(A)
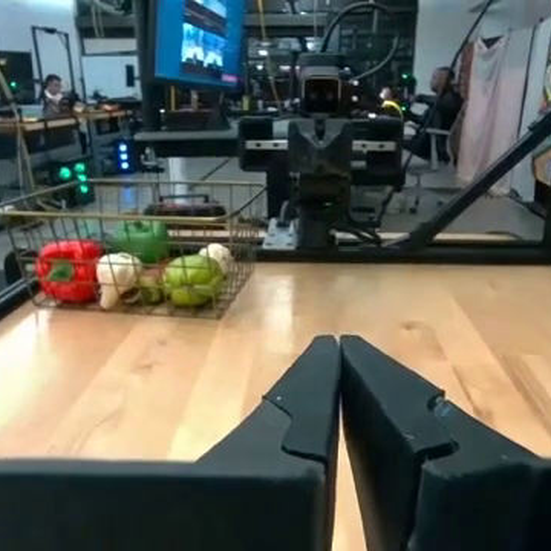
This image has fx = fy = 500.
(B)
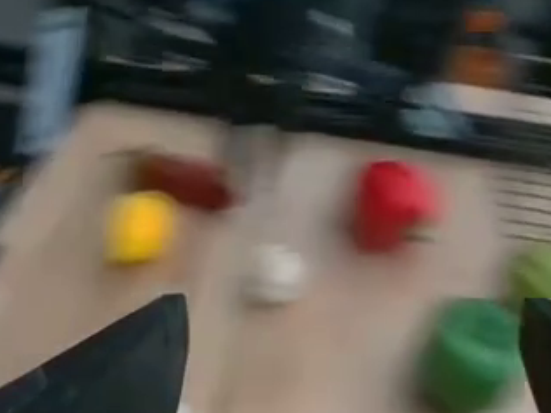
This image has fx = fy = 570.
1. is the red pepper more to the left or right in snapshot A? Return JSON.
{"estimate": "left"}
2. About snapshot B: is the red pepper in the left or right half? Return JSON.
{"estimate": "right"}
